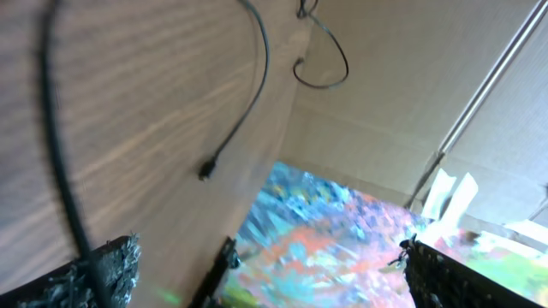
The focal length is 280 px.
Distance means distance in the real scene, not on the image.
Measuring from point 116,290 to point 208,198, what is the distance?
0.907ft

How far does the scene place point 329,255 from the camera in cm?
111.6

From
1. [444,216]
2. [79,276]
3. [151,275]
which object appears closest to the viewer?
[79,276]

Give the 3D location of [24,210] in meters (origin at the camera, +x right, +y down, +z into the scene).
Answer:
(-0.107, 0.024, 0.118)

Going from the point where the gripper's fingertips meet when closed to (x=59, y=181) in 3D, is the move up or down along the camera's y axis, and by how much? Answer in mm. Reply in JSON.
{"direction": "up", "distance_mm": 21}

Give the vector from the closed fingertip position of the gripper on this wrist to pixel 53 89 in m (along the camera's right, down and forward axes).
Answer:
(-0.089, -0.060, 0.017)

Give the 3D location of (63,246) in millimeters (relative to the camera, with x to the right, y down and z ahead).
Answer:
(-113, 49, 147)

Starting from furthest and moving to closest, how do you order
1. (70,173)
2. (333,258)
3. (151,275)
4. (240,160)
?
(333,258) > (240,160) > (151,275) > (70,173)

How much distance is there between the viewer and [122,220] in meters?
0.190

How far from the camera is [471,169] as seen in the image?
763 millimetres

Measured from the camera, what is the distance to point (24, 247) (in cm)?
12.4

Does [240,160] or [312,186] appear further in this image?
[312,186]

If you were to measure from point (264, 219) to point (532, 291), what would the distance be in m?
0.939

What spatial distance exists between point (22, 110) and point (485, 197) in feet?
3.257

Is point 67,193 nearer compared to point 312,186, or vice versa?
point 67,193

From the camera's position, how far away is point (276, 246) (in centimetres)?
118.3

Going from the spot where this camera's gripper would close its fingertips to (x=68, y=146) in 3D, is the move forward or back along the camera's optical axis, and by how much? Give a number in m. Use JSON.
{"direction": "forward", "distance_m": 0.033}

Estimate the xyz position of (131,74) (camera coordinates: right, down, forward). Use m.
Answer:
(-0.078, -0.044, 0.151)

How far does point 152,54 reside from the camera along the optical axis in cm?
16.2

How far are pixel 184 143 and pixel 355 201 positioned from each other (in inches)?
31.93

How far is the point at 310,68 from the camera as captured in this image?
2.466 ft

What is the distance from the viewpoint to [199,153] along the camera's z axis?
0.911 feet

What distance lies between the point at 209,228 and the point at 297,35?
0.390 m

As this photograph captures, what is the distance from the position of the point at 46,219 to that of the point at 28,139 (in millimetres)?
43

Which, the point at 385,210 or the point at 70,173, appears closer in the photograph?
the point at 70,173

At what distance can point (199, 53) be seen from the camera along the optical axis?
0.700 ft

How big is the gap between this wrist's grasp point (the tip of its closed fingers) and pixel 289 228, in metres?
1.044
